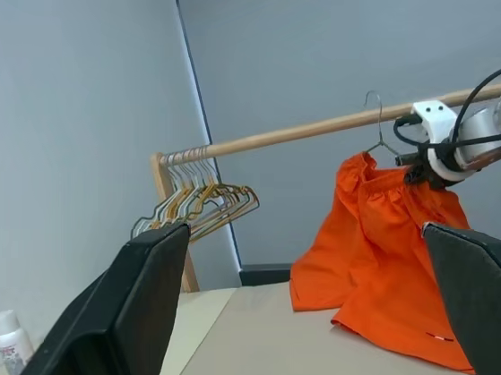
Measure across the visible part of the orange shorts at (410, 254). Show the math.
True size ≈ 22.0 cm
Opposite edges: (373, 342), (438, 191)
Size in pixels = √((438 − 373)² + (342 − 191)²) = 164 px
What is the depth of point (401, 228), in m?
0.54
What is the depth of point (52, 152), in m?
0.79
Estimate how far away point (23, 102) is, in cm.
73.8
